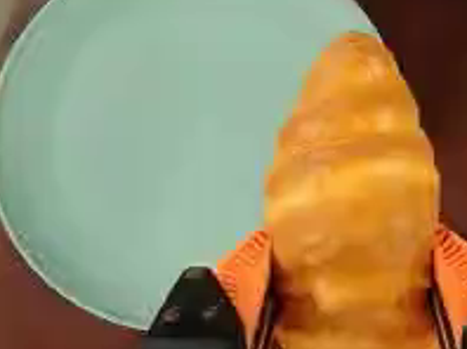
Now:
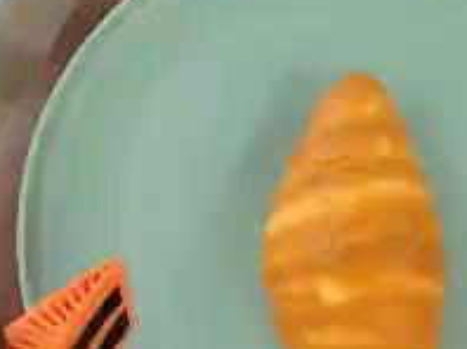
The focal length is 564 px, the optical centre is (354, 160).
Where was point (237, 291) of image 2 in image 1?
[133, 190]
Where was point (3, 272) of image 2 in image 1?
out of view
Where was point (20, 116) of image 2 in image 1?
out of view
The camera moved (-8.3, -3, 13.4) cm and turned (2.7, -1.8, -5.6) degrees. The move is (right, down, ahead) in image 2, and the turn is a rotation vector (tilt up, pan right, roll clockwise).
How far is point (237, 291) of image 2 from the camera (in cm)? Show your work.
In image 1: (133, 190)
Lens distortion: small
Corrected for the turn = (133, 190) rotated by (-2.7, 1.8, 5.6) degrees = (149, 195)
Parallax in y = 195 - 291 = -96 px
Pixels from centre = 195 - 160 = 35 px
Depth = (focal length * move down - pixels from centre * move ahead) / parallax = (564 * (-3) - 35 * 13.4) / (-96) = (-1692 - 469) / (-96) = -2161 / (-96) = 22.5 cm
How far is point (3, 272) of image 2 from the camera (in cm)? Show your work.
In image 1: out of view, so can't triangulate
Depth ≈ 23.1 cm
